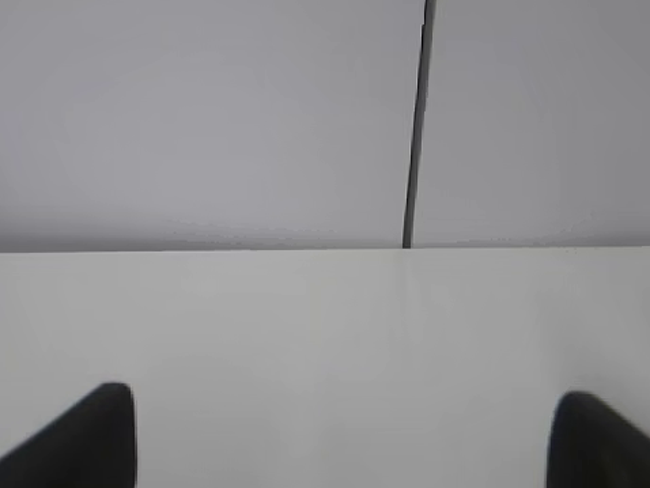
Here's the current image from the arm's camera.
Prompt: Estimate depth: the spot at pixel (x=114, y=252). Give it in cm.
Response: I'd say 59.4 cm.

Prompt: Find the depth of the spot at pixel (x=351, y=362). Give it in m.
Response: It's roughly 0.461 m from the lens.

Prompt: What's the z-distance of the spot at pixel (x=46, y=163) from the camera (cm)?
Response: Maybe 55.2 cm.

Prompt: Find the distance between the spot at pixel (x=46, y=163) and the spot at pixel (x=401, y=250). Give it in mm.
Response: Somewhere around 304 mm.

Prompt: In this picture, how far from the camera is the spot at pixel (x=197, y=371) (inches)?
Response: The spot at pixel (x=197, y=371) sits about 17.8 in away.

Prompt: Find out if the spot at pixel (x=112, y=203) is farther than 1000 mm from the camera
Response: No

